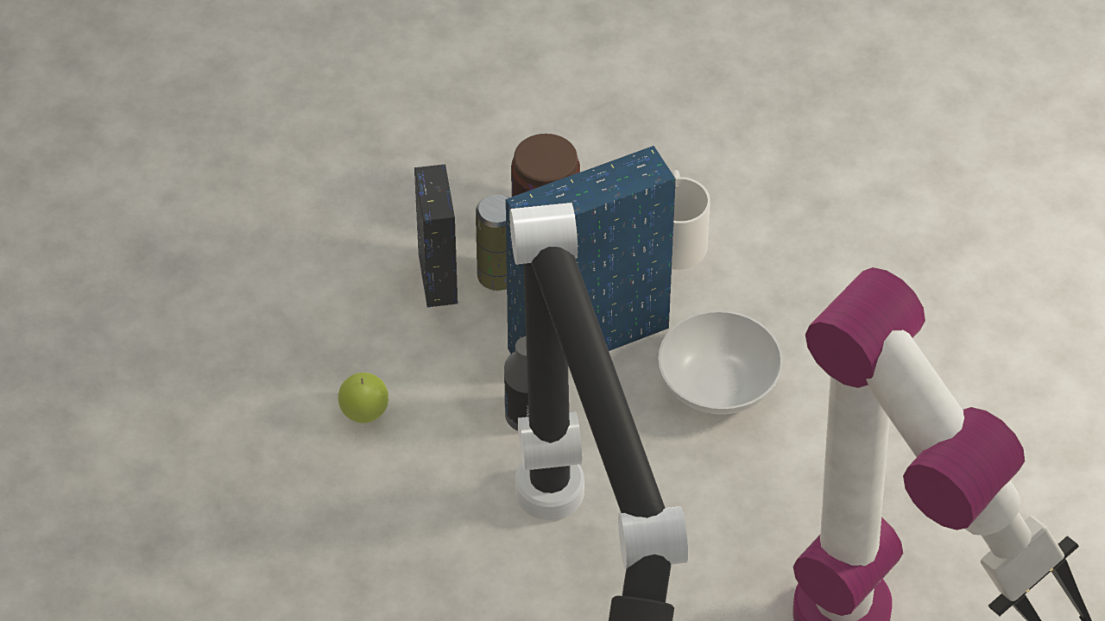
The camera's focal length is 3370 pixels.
What's the depth to the bowl located at (720, 361)?
Answer:
4.2 m
how far away is the can located at (491, 241) from the camera in this shot
Answer:
4.2 m
Tell me how far it is between the bowl located at (720, 361) and the box located at (436, 235).
Answer:
0.4 m
Guess how far the box located at (436, 235) is from the lens.
Answer:
4.1 m
What distance separates the spot at pixel (419, 423) from the camera?
Answer:
4.1 m
How far into the scene is the spot at pixel (431, 271), counting from the camera?
Answer:
4.2 m
What's the camera depth reading for the spot at pixel (447, 241)?
Answer:
4.2 m
